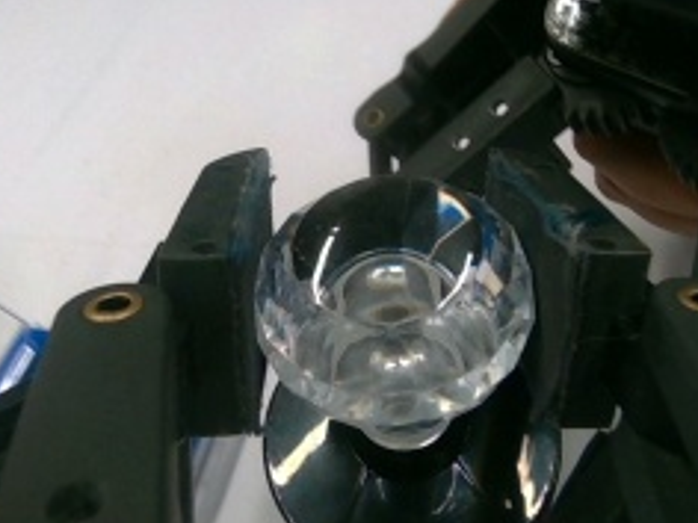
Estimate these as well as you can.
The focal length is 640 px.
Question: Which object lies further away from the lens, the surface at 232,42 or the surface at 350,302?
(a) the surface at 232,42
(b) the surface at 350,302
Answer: a

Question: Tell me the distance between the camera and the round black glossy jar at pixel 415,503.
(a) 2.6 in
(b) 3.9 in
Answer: b

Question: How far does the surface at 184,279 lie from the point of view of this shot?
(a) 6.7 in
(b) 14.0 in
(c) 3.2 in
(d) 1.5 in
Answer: c

